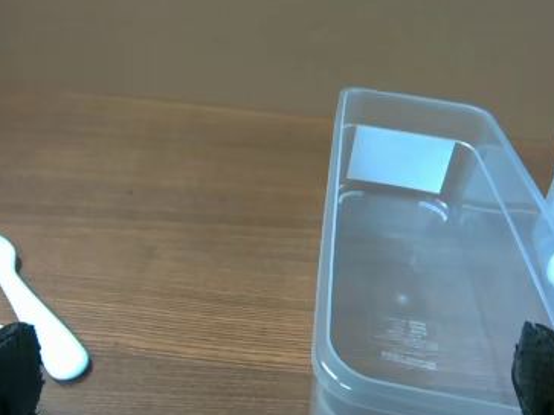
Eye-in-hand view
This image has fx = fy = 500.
With depth held fixed, what translation aligns the gripper with the white handle at (63,353) (cm)? Answer in a sentence.
Answer: Centering the claw on the white handle at (63,353) means moving it 12.4 centimetres left and 14.5 centimetres down.
The white handle at (63,353): how far in front of the fingers, along the direction the hand points (cm)? Answer in a sentence.
Answer: The forward offset of the white handle at (63,353) from the gripper's fingertips along the approach axis is 13.6 centimetres.
